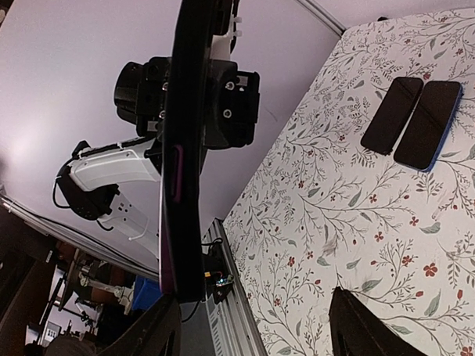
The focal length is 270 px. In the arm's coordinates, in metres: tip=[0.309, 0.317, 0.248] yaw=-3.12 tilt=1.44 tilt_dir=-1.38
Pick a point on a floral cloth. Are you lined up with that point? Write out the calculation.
Floral cloth: at (329, 214)
Spot straight below the gripper: (447, 335)
Error right in the image: about -0.099 m
Error up in the image: about 0.252 m
Image right, in the arm's axes = (cos(yaw), sin(yaw)) = (cos(-3.12), sin(-3.12)) = (-1.000, -0.022)
Image up, in the arm's axes = (-sin(yaw), cos(yaw)) = (0.022, -1.000)
Move = error right * image right + error up * image up = -0.099 * (-1.000, -0.022) + 0.252 * (0.022, -1.000) = (0.105, -0.250) m
New position = tip + move = (0.309, 0.317) + (0.105, -0.250) = (0.414, 0.067) m
Distance to move = sqrt(0.105^2 + (-0.250)^2) = 0.271 m
Lined up (within 0.02 m)? 0.271 >= 0.02, so no
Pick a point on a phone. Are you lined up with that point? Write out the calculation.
Phone: at (395, 109)
Spot straight below the gripper: (447, 335)
Error right in the image: about 0.096 m (as if seen from straight overhead; perspective puts the point's pixel left of the landing spot)
Error up in the image: about 0.325 m
Image right, in the arm's axes = (cos(yaw), sin(yaw)) = (cos(-3.12), sin(-3.12)) = (-1.000, -0.022)
Image up, in the arm's axes = (-sin(yaw), cos(yaw)) = (0.022, -1.000)
Move = error right * image right + error up * image up = 0.096 * (-1.000, -0.022) + 0.325 * (0.022, -1.000) = (-0.089, -0.327) m
New position = tip + move = (0.309, 0.317) + (-0.089, -0.327) = (0.220, -0.010) m
Distance to move = sqrt((-0.089)^2 + (-0.327)^2) = 0.339 m
Lined up (within 0.02 m)? 0.339 >= 0.02, so no
